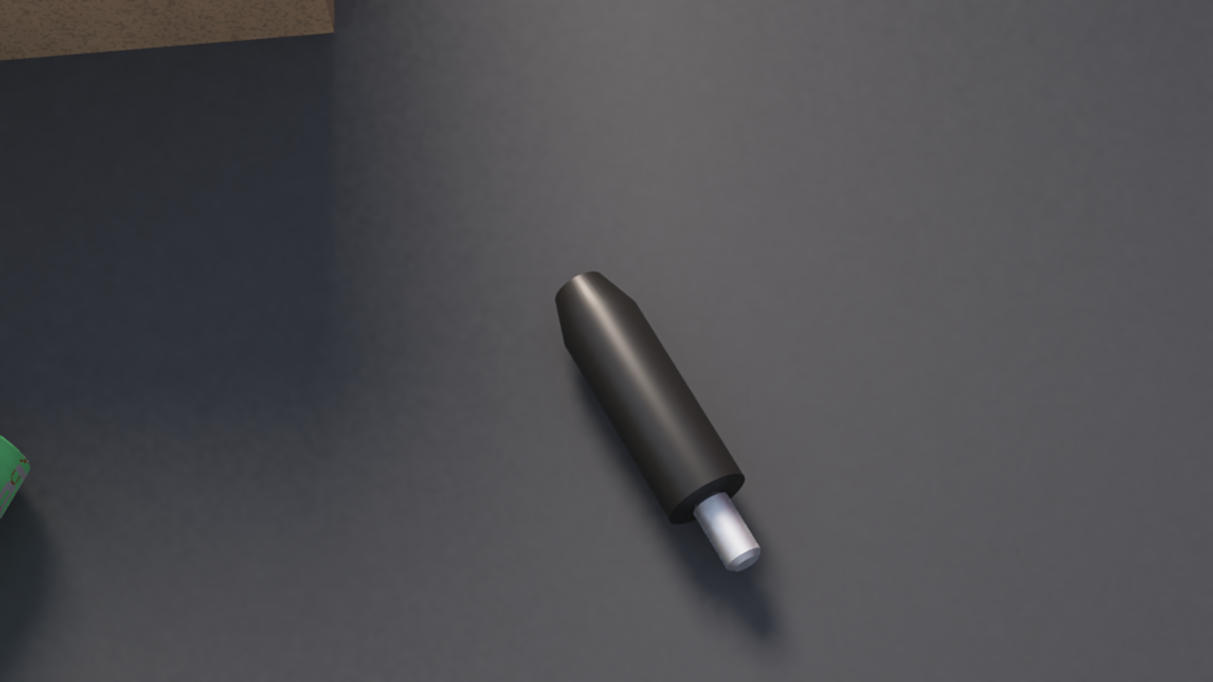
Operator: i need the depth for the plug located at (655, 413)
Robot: about 25.8 cm
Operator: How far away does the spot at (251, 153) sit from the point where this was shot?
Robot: about 29.4 cm
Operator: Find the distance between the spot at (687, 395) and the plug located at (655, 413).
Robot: about 0.6 cm
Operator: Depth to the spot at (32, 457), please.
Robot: about 27.2 cm
